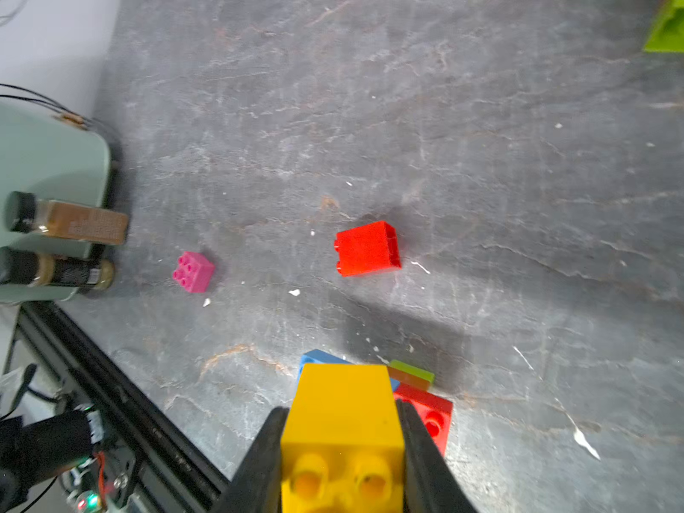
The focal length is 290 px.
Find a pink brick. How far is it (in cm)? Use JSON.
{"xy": [194, 272], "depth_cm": 30.0}
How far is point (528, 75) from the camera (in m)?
0.198
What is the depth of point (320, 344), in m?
0.251
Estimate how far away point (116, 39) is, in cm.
45.6
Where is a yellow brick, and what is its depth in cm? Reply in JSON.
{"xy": [341, 437], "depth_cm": 7.3}
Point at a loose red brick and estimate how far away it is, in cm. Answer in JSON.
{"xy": [368, 249], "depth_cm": 20.5}
